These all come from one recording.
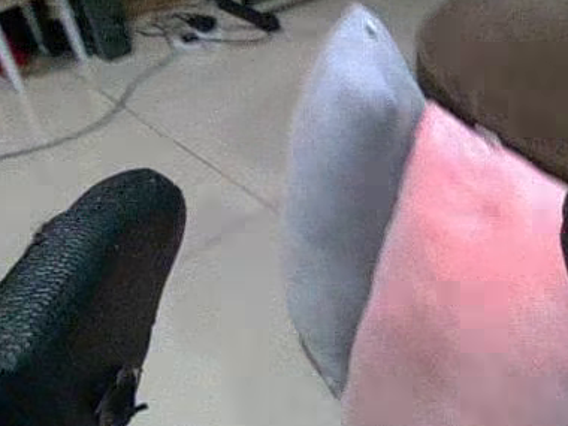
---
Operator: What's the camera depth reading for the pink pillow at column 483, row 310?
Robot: 0.447 m
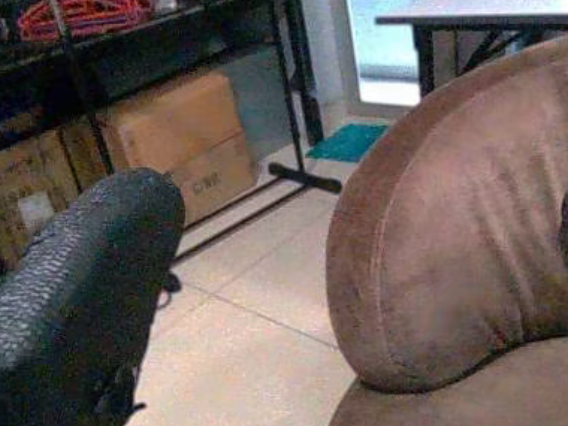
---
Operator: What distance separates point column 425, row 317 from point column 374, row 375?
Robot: 0.097 m
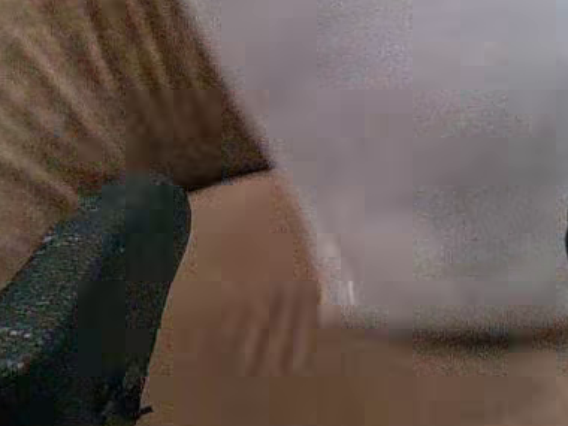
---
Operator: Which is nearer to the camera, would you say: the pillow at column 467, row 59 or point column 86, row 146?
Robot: The pillow at column 467, row 59
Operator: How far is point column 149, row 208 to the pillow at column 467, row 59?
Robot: 0.244 m
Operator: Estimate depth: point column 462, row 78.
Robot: 0.299 m
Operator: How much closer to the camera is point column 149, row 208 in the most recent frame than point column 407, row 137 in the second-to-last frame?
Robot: 0.634 m
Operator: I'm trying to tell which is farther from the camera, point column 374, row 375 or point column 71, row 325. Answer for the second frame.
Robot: Point column 374, row 375
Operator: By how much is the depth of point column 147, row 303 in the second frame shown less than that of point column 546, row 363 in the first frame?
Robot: 0.317 m
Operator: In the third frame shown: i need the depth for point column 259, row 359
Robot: 0.521 m
